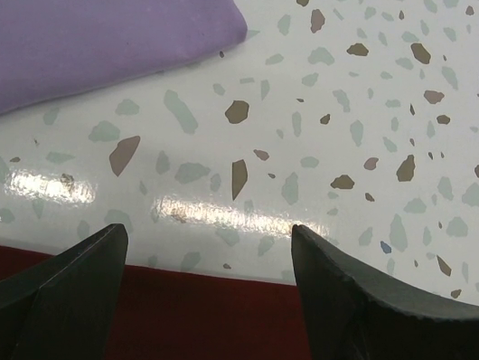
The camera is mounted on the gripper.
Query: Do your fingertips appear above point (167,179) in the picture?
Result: no
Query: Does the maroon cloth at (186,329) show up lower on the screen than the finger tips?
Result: yes
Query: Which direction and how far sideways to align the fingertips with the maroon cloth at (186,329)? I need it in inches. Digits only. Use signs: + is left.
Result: 0.6
